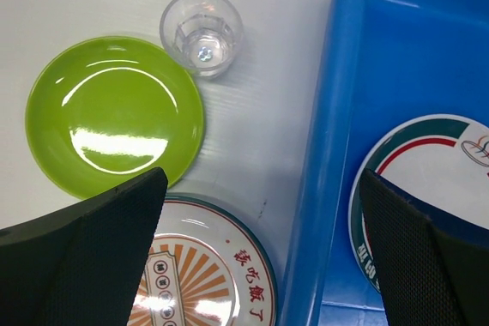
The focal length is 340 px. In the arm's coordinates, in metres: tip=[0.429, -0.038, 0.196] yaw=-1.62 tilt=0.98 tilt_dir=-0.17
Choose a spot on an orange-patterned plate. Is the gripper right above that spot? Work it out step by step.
Orange-patterned plate: at (208, 286)
Spot straight below the gripper: (236, 170)
Error right in the image ≈ -0.025 m
Error up in the image ≈ -0.108 m
Image right, in the arm's axes = (cos(yaw), sin(yaw)) = (cos(-1.62), sin(-1.62)) = (-0.049, -0.999)
Image up, in the arm's axes = (-sin(yaw), cos(yaw)) = (0.999, -0.049)
Move = error right × image right + error up × image up = -0.025 × (-0.049, -0.999) + (-0.108) × (0.999, -0.049) = (-0.107, 0.030) m
Goal = tip + move = (0.429, -0.038) + (-0.107, 0.030) = (0.322, -0.008) m
Length of the move = √((-0.107)² + 0.030²) = 0.111 m
Lined up (within 0.02 m)? 0.111 ≥ 0.02, so no
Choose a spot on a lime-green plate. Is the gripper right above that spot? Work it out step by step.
Lime-green plate: at (115, 112)
Spot straight below the gripper: (236, 170)
Error right in the image ≈ -0.114 m
Error up in the image ≈ 0.052 m
Image right, in the arm's axes = (cos(yaw), sin(yaw)) = (cos(-1.62), sin(-1.62)) = (-0.049, -0.999)
Image up, in the arm's axes = (-sin(yaw), cos(yaw)) = (0.999, -0.049)
Move = error right × image right + error up × image up = -0.114 × (-0.049, -0.999) + 0.052 × (0.999, -0.049) = (0.058, 0.111) m
Goal = tip + move = (0.429, -0.038) + (0.058, 0.111) = (0.487, 0.073) m
Length of the move = √(0.058² + 0.111²) = 0.125 m
Lined up (within 0.02 m)? 0.125 ≥ 0.02, so no
